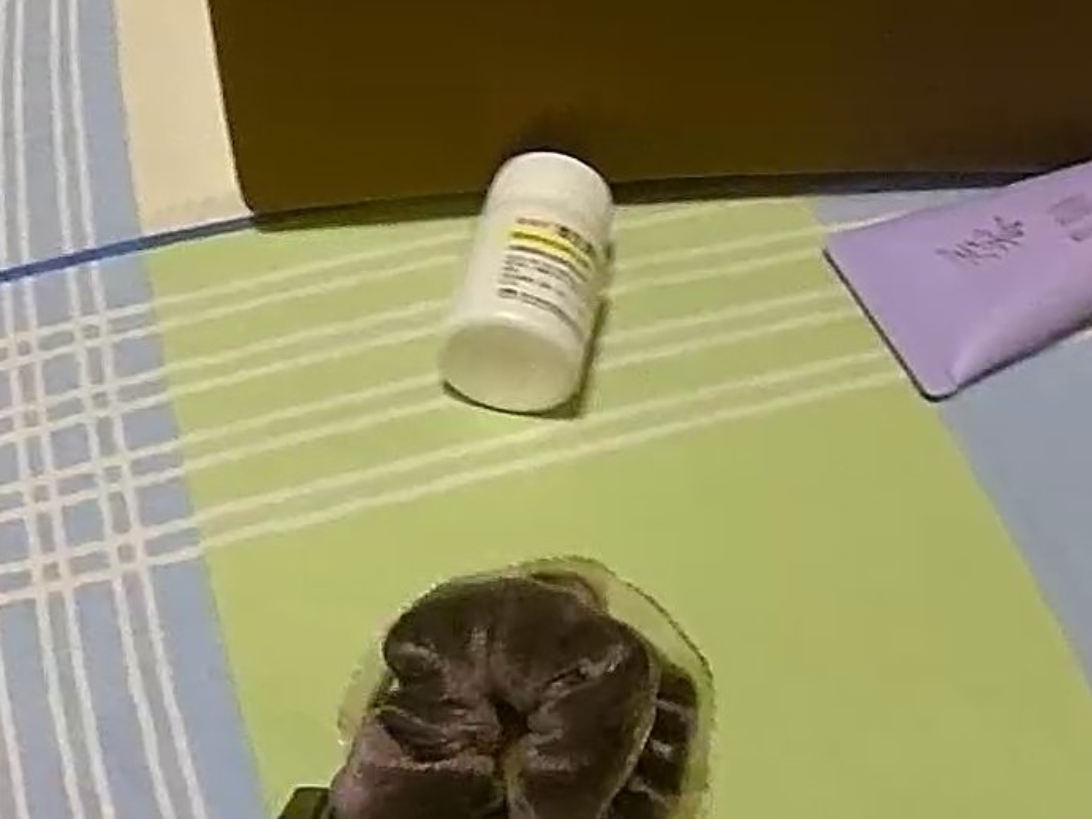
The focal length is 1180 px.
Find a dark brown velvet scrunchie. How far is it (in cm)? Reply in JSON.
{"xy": [523, 707], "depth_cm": 14.9}
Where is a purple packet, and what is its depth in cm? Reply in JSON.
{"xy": [972, 284], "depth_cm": 23.6}
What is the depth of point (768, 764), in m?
0.192
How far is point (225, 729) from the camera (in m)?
0.191
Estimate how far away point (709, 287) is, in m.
0.240
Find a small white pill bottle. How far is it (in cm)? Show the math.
Position in the image: (515, 341)
Edges: (465, 264), (600, 301)
Apparent span = √((600 - 465)² + (301 - 264)²) = 140 px
Real span ≈ 2.5 cm
Depth = focal length · real span / apparent span = 1180 · 2.5 / 140 = 21.1 cm
